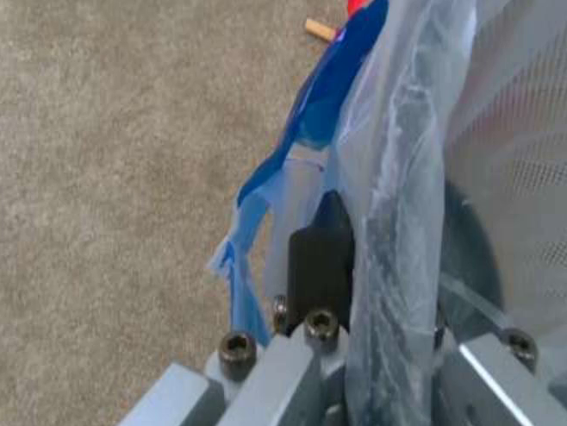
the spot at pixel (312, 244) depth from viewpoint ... 4.9 in
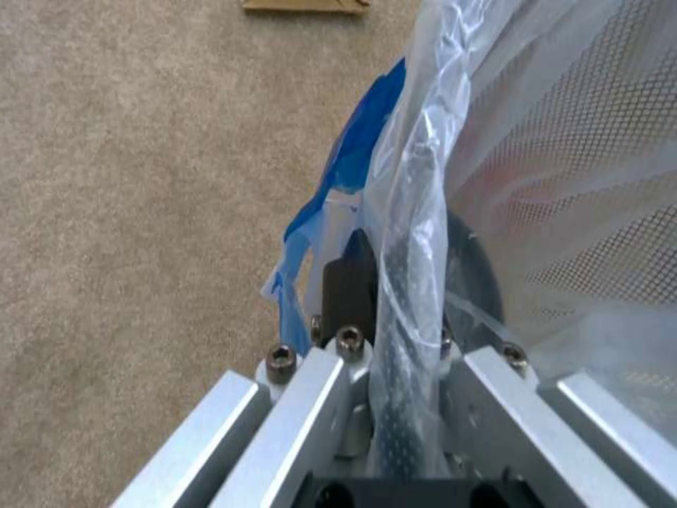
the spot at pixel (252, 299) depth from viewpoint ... 16.4 in
